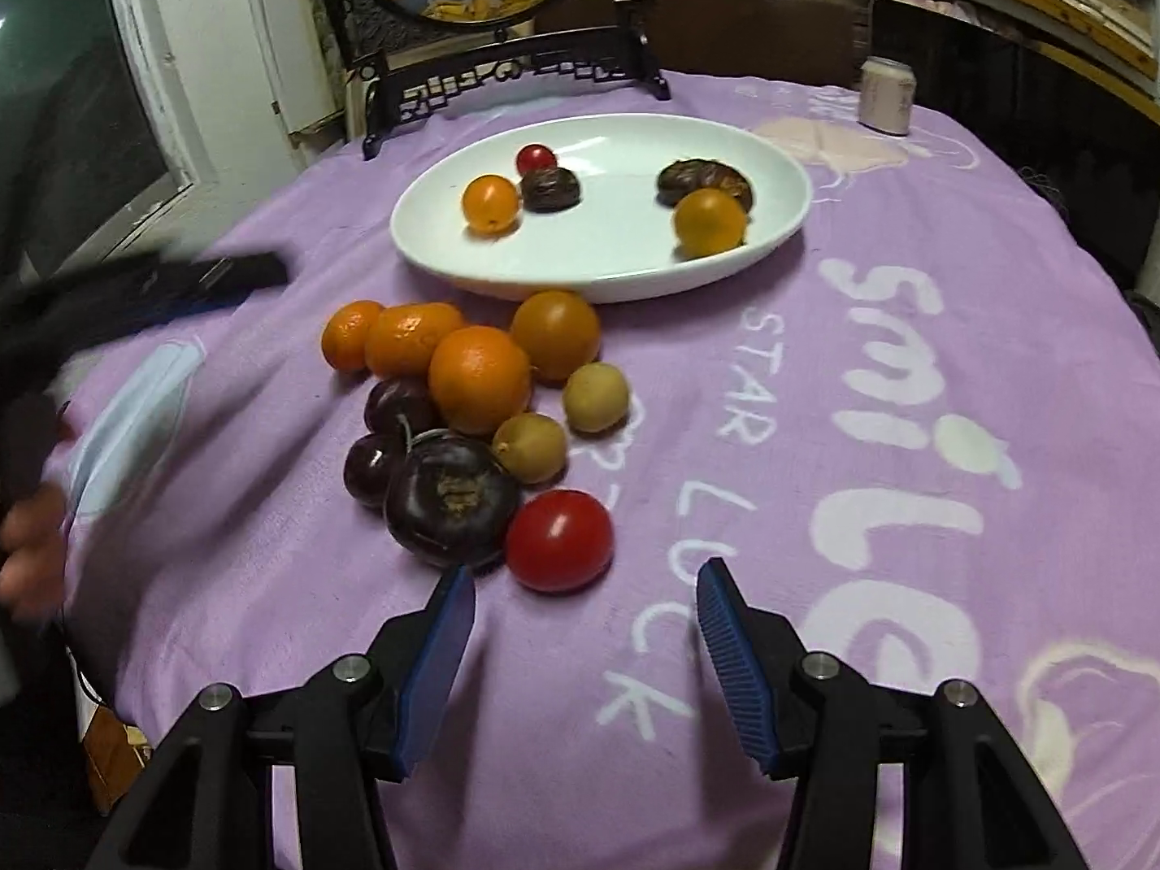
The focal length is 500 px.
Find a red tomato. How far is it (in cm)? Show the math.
Pixel: (562, 535)
Endpoints: (506, 541), (613, 541)
Size in the image = 613 - 506 = 107 px
Actual size ≈ 3.1 cm
Distance from the camera = focal length × actual size / size in the image = 500 × 3.1 / 107 = 14.5 cm
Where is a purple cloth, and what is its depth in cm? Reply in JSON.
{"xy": [927, 436], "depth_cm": 16.6}
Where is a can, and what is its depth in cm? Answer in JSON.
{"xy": [887, 94], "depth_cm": 37.4}
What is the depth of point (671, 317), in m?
0.226
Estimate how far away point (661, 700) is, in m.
0.124
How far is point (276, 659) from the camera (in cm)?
13.6
